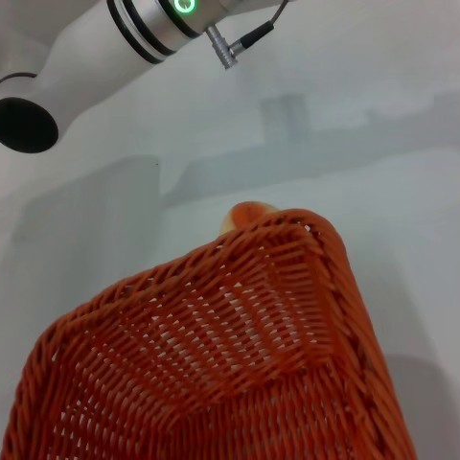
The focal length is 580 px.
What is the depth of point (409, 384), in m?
0.35
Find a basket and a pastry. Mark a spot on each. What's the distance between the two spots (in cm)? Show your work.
Basket: at (232, 356), depth ≈ 35.5 cm
Pastry: at (245, 214), depth ≈ 42.5 cm
Offset across the image ≈ 8.9 cm
Depth offset = 42.5 - 35.5 = 7.0 cm
Straight-line distance = √(offset across the image² + depth offset²) = √(8.9² + 7.0²) = 11.3 cm
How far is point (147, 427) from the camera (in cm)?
35.2
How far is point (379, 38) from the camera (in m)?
0.62
